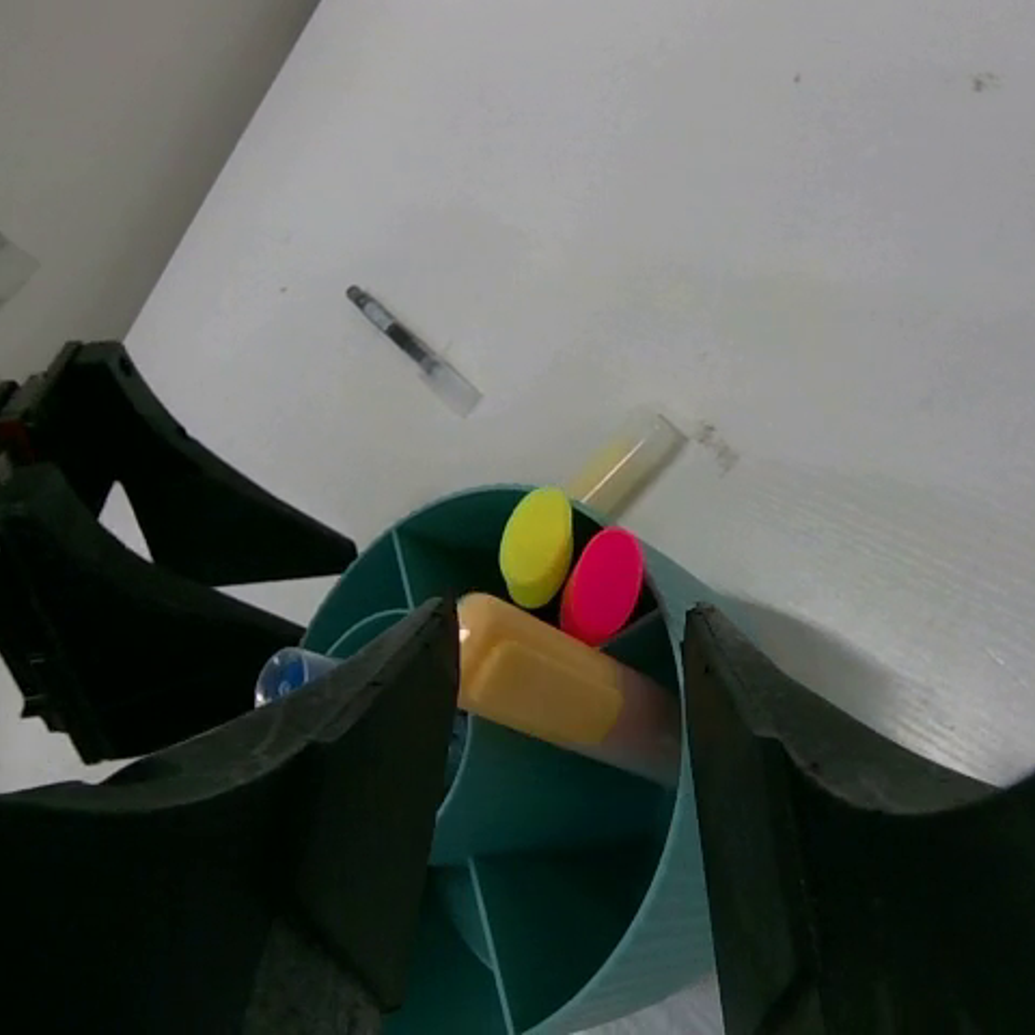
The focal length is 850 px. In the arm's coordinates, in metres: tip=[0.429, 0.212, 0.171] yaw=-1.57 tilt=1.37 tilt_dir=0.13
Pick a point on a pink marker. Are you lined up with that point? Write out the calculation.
Pink marker: at (604, 587)
Going straight down, the gripper lands at: (843, 753)
Error right in the image ≈ -0.016 m
Error up in the image ≈ 0.022 m
Image right, in the arm's axes = (cos(yaw), sin(yaw)) = (cos(-1.57), sin(-1.57)) = (0.001, -1.000)
Image up, in the arm's axes = (-sin(yaw), cos(yaw)) = (1.000, 0.001)
Move = error right * image right + error up * image up = -0.016 * (0.001, -1.000) + 0.022 * (1.000, 0.001) = (0.022, 0.016) m
Target = tip + move = (0.429, 0.212) + (0.022, 0.016) = (0.451, 0.228) m
Length of the move = sqrt(0.022^2 + 0.016^2) = 0.027 m
Lined up (within 0.02 m)? 0.027 >= 0.02, so no
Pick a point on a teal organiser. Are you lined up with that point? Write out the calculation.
Teal organiser: at (566, 900)
Going straight down, the gripper lands at: (843, 753)
Error right in the image ≈ -0.062 m
Error up in the image ≈ -0.042 m
Image right, in the arm's axes = (cos(yaw), sin(yaw)) = (cos(-1.57), sin(-1.57)) = (0.001, -1.000)
Image up, in the arm's axes = (-sin(yaw), cos(yaw)) = (1.000, 0.001)
Move = error right * image right + error up * image up = -0.062 * (0.001, -1.000) + (-0.042) * (1.000, 0.001) = (-0.042, 0.062) m
Target = tip + move = (0.429, 0.212) + (-0.042, 0.062) = (0.387, 0.274) m
Length of the move = sqrt((-0.042)^2 + 0.062^2) = 0.075 m
Lined up (within 0.02 m)? 0.075 >= 0.02, so no
